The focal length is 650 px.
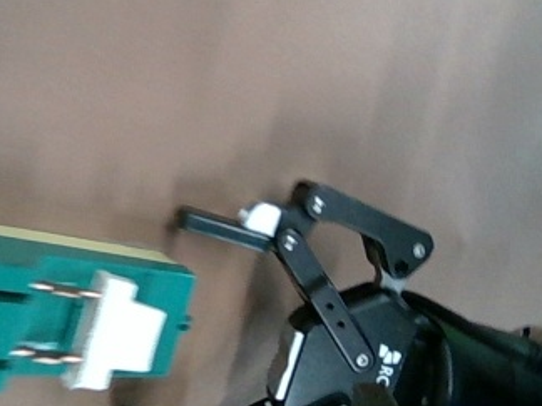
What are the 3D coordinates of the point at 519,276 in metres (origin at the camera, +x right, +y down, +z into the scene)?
(0.170, 0.050, 0.468)

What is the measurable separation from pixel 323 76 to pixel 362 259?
0.107 metres

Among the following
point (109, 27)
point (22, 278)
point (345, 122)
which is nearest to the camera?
point (22, 278)

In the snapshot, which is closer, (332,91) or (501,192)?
(332,91)

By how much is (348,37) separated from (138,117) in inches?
4.72

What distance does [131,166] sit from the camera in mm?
256

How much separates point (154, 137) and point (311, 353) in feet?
0.350

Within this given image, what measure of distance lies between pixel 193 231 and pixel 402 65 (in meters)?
0.155

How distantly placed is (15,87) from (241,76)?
0.327 ft

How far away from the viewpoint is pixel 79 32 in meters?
0.229

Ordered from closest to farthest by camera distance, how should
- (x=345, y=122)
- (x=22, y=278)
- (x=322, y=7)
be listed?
1. (x=22, y=278)
2. (x=322, y=7)
3. (x=345, y=122)

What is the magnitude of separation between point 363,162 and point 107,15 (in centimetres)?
16.1

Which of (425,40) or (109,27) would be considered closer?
(109,27)

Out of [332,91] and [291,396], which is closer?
[291,396]

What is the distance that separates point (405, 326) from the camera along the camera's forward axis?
27.0 centimetres

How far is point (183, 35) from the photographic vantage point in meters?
0.257

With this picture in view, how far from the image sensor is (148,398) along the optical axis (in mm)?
290

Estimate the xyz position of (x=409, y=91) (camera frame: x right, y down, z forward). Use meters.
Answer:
(0.073, -0.061, 0.353)

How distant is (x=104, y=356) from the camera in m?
0.229

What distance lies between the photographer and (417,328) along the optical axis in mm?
271

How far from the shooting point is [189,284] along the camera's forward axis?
251 mm

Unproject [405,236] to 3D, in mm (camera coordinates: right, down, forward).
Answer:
(53, 13, 267)

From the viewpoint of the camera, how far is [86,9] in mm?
228
